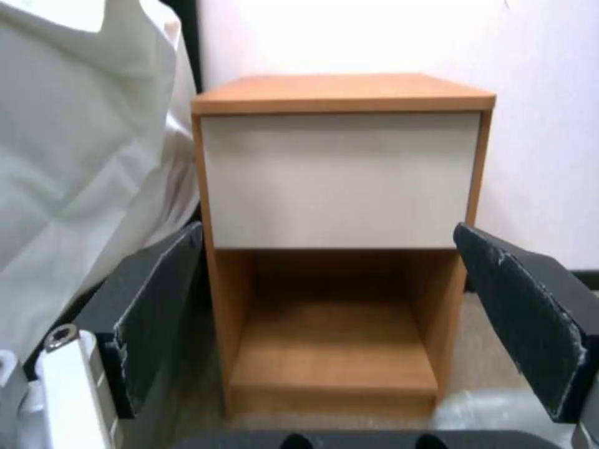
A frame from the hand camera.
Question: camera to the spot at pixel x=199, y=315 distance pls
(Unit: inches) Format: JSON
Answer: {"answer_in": 30.3}

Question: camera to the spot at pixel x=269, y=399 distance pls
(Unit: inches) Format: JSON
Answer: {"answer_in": 21.9}

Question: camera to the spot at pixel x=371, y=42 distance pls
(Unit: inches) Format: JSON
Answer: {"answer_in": 26.0}

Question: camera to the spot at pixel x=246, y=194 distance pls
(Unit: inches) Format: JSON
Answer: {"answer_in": 16.8}

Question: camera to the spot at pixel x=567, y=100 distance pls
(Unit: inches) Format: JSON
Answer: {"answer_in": 26.5}

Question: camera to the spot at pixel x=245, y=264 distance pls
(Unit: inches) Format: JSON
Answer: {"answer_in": 25.6}

